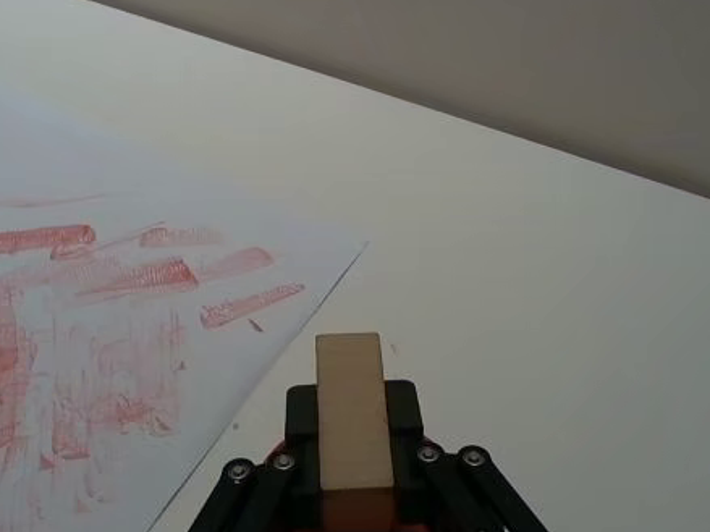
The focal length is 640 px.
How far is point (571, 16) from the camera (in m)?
0.32
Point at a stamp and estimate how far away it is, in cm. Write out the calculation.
Location: (351, 408)
Opposite edges: (318, 436), (391, 431)
Size in pixels = √((391 − 318)² + (436 − 431)²) = 73 px
Actual size ≈ 1.7 cm
Distance = focal length × actual size / size in pixels = 640 × 1.7 / 73 = 14.9 cm
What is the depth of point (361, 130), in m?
0.33
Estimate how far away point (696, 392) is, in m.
0.23
